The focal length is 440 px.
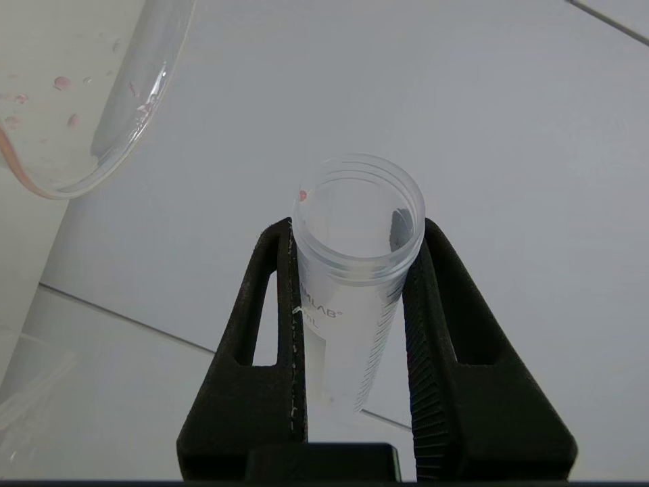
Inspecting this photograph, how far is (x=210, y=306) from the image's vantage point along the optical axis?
38.3 centimetres

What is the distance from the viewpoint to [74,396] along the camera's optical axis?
383mm

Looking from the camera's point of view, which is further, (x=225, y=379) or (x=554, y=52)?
(x=554, y=52)

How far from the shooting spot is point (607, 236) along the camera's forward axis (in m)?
0.402

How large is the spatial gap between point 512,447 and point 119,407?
1.365ft

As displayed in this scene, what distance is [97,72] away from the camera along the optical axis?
30.2 centimetres

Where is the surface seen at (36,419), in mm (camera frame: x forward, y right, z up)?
(382, -258, -157)

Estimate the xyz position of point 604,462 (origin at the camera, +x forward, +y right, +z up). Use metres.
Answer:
(0.441, 0.279, -0.219)

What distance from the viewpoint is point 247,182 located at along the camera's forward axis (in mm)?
369

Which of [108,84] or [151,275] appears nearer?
[108,84]

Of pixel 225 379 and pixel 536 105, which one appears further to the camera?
pixel 536 105

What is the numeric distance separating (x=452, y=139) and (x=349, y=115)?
0.091 m

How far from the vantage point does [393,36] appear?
361 mm

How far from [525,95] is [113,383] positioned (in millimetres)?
438

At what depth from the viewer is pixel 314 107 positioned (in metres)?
0.365

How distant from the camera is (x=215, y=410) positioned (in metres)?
0.056

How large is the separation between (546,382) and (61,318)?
44.7 cm

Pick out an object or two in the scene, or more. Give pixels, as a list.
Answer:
- clear test tube [353, 270]
